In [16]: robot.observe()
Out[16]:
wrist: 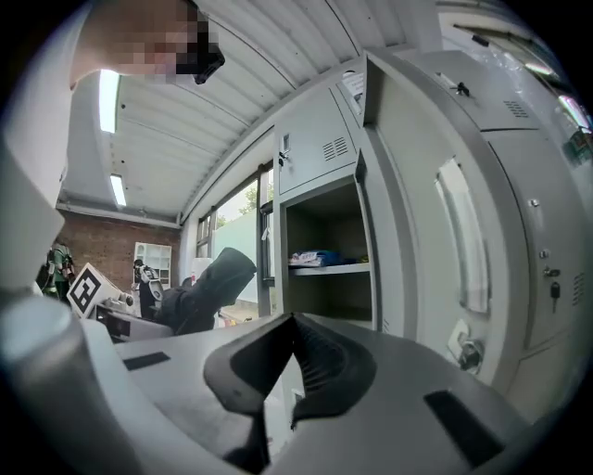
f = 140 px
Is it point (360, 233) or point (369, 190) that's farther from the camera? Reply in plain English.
Between point (360, 233) and point (369, 190), the one lying at greater depth is point (360, 233).
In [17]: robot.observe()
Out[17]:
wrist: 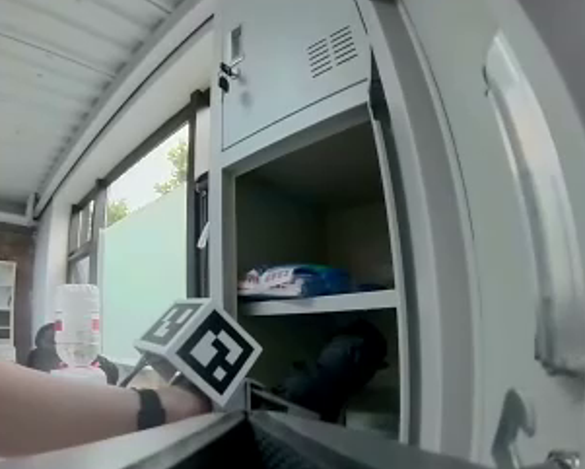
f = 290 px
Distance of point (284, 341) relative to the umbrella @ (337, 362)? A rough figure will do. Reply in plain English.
The umbrella @ (337, 362) and point (284, 341) are 0.18 m apart.
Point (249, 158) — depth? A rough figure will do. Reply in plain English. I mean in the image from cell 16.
The distance from the camera to point (249, 158) is 1.61 m.
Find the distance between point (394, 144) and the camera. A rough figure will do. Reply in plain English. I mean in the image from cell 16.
Point (394, 144) has a depth from the camera of 0.13 m.
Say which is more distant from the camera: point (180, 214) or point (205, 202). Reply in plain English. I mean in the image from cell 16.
Checking point (180, 214) against point (205, 202), the farther from the camera turns out to be point (180, 214).
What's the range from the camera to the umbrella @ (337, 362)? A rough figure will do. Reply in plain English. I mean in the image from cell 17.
The camera sees the umbrella @ (337, 362) at a depth of 0.34 m.
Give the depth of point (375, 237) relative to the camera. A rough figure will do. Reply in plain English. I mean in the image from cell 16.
The depth of point (375, 237) is 0.25 m.
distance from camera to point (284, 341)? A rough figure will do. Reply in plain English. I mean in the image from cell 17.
The distance from the camera to point (284, 341) is 0.50 m.
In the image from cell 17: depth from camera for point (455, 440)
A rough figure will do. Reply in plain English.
From the look of it, point (455, 440) is 0.12 m from the camera.
